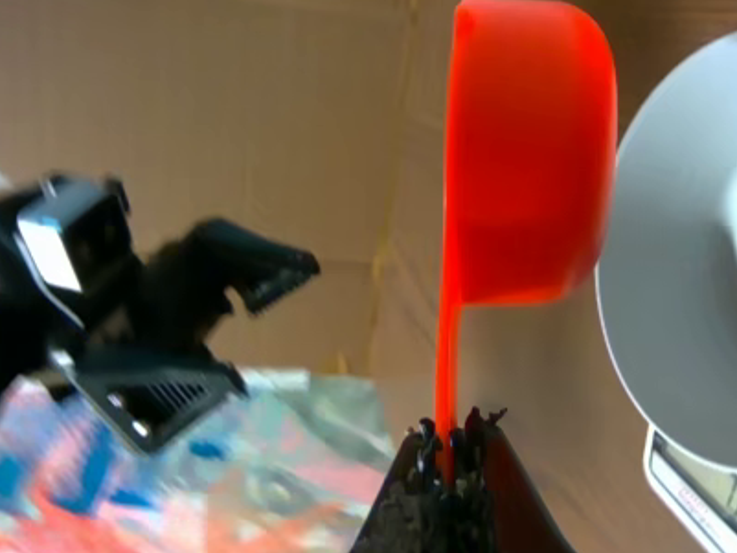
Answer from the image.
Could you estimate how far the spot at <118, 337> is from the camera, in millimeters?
341 mm
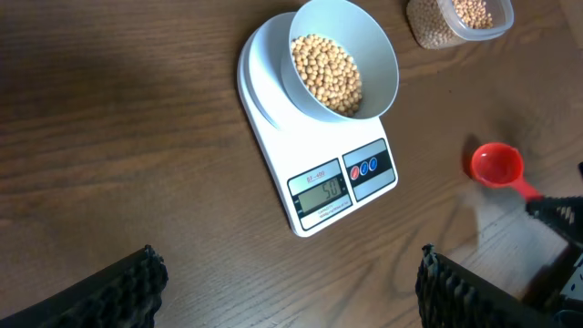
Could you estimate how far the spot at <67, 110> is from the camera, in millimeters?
240 mm
